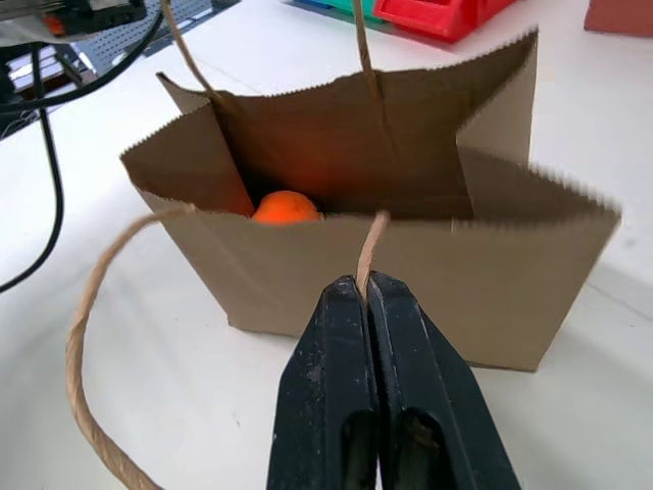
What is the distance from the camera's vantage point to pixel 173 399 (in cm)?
26.2

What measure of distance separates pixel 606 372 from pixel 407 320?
7.68 inches

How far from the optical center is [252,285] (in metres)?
0.216

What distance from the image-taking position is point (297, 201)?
26.9 centimetres

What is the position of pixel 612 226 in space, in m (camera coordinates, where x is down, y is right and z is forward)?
(-0.005, 0.082, 0.112)

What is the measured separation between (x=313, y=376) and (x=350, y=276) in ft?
0.113

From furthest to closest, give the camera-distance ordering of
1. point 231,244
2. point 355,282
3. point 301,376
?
point 231,244 > point 355,282 > point 301,376

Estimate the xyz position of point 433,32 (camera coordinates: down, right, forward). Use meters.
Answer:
(-0.232, 0.122, 0.438)

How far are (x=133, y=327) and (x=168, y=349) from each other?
40 millimetres

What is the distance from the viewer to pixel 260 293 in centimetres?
22.2

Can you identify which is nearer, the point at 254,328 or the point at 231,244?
the point at 231,244

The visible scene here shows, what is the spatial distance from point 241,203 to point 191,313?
3.63 inches

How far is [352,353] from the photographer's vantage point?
0.064 meters

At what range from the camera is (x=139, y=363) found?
0.285m

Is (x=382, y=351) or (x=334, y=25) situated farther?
(x=334, y=25)

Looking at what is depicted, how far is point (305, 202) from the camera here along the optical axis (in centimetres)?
27.2

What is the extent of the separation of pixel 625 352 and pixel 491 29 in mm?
381

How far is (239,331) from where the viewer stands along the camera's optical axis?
0.926 ft

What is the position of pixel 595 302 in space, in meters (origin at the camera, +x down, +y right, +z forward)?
(0.033, 0.156, 0.227)

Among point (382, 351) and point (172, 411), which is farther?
point (172, 411)

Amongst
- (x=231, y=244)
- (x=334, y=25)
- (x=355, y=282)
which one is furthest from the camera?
(x=334, y=25)

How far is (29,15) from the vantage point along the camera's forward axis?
0.196m
